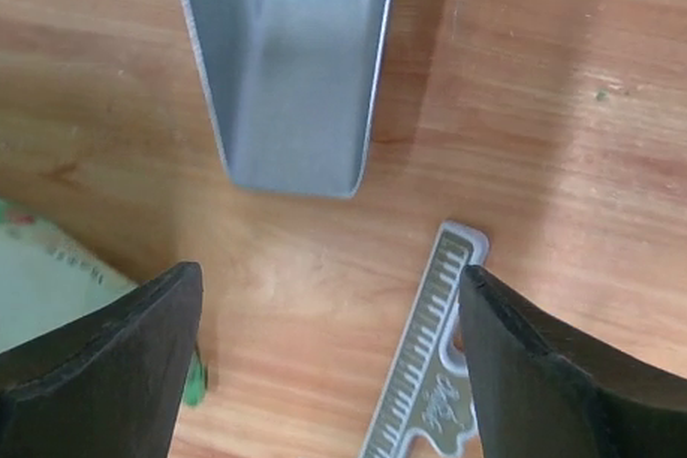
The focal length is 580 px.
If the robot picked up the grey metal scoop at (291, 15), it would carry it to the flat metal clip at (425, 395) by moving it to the right in the frame.
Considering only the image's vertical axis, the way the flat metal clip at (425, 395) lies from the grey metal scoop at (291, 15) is down.
